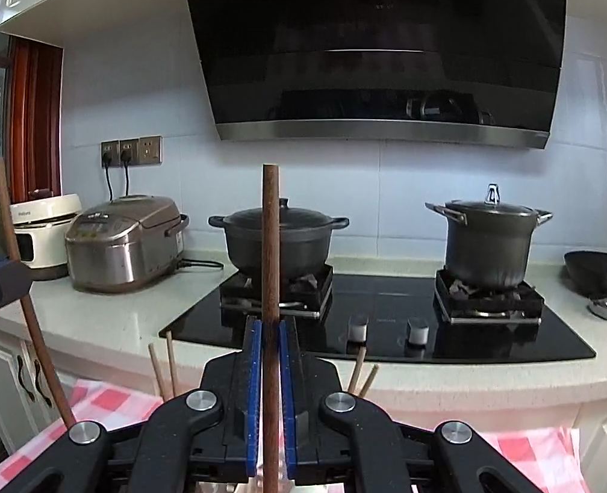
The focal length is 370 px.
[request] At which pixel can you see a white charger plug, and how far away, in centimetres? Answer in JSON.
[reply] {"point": null, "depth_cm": null}
